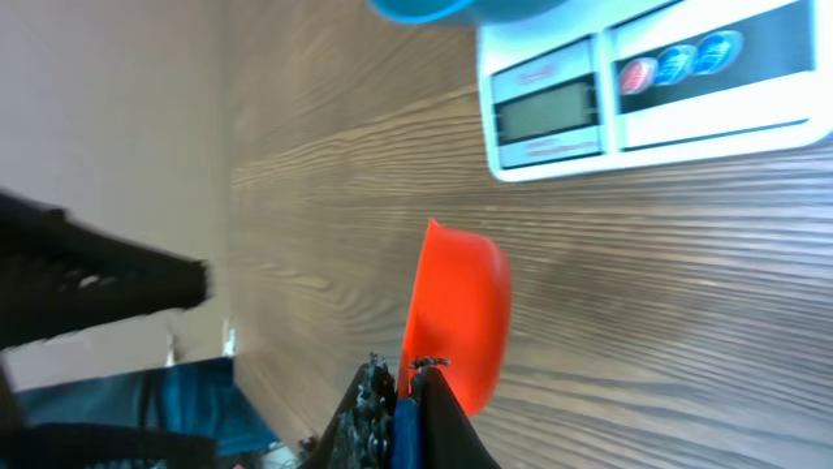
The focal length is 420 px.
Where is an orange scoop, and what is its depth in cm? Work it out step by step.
Location: (458, 314)
Opposite edges: (410, 309), (507, 329)
Size in the image = sqrt((507 - 410)^2 + (329 - 309)^2) = 99 px
True size: about 2.9 cm
Distance = focal length * true size / size in the image = 420 * 2.9 / 99 = 12.3 cm
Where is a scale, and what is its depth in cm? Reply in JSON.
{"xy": [631, 84], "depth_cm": 18.4}
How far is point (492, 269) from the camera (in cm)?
12.3
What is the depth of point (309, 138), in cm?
51.2
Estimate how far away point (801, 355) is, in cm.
15.5
